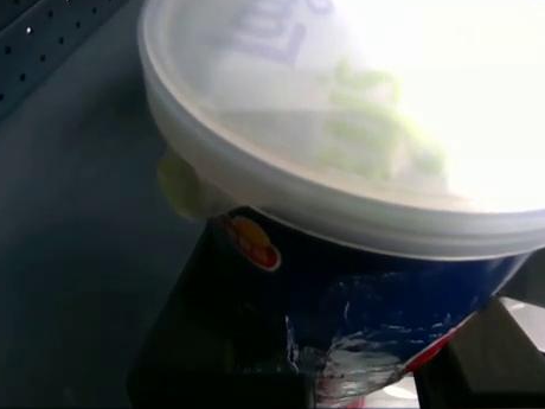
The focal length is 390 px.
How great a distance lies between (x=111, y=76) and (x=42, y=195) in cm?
12.5

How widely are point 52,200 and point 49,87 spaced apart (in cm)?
11.9

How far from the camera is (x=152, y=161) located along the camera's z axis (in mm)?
289

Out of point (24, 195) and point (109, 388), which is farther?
point (24, 195)

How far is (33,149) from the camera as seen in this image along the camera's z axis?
28.9cm

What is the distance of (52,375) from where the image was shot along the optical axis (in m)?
0.210

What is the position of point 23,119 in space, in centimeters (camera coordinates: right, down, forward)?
(-19.0, -6.5, 30.5)

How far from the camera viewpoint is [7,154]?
0.284 m

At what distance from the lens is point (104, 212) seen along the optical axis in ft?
0.868

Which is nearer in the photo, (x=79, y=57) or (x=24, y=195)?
(x=24, y=195)

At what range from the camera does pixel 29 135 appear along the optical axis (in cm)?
29.6

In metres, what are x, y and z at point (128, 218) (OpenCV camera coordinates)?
(-0.095, 0.010, 0.263)

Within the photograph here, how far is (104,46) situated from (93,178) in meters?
0.153

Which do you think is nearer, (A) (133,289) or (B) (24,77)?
(A) (133,289)

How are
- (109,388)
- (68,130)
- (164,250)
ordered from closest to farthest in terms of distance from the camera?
1. (109,388)
2. (164,250)
3. (68,130)

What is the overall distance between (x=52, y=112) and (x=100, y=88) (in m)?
0.042

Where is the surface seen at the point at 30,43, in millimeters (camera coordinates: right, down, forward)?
(-187, -124, 309)

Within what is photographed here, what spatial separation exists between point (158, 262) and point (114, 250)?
2.9 cm

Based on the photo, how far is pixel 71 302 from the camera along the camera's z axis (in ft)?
0.759

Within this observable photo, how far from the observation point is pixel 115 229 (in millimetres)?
259

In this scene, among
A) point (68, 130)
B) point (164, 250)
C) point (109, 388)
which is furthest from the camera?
point (68, 130)

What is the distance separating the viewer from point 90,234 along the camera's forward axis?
256 millimetres
